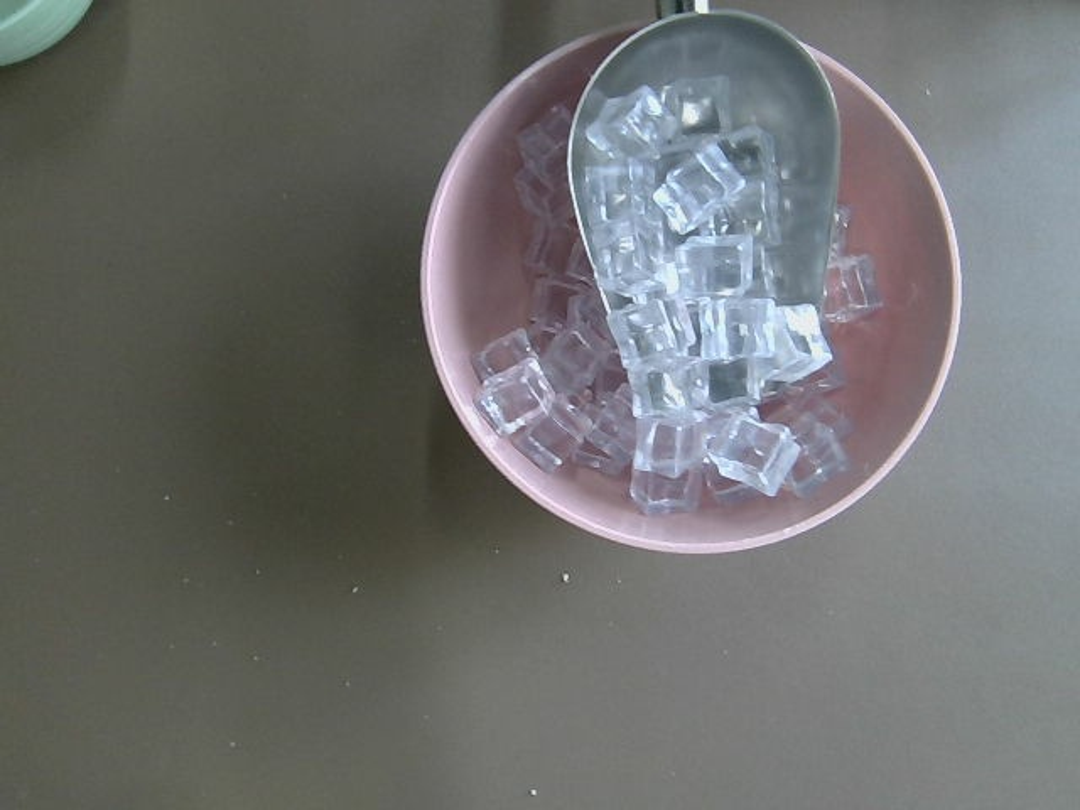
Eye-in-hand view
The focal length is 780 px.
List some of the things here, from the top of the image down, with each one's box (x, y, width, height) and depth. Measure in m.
- metal scoop: [569, 0, 271, 305], 0.286 m
- pink bowl: [422, 27, 538, 527], 0.313 m
- clear ice cube: [662, 76, 70, 59], 0.290 m
- clear ice cube: [586, 86, 92, 71], 0.286 m
- clear ice cube: [653, 138, 93, 97], 0.286 m
- clear ice cube: [675, 235, 78, 60], 0.287 m
- clear ice cube: [824, 255, 59, 67], 0.331 m
- clear ice cube: [699, 299, 77, 60], 0.287 m
- clear ice cube: [608, 299, 72, 69], 0.290 m
- clear ice cube: [768, 304, 64, 79], 0.284 m
- clear ice cube: [540, 326, 69, 69], 0.322 m
- clear ice cube: [471, 327, 66, 54], 0.319 m
- clear ice cube: [628, 356, 79, 61], 0.296 m
- clear ice cube: [476, 358, 79, 77], 0.307 m
- clear ice cube: [511, 395, 80, 77], 0.315 m
- clear ice cube: [705, 413, 95, 83], 0.287 m
- clear ice cube: [634, 413, 70, 63], 0.302 m
- clear ice cube: [785, 418, 64, 80], 0.299 m
- clear ice cube: [629, 466, 73, 50], 0.321 m

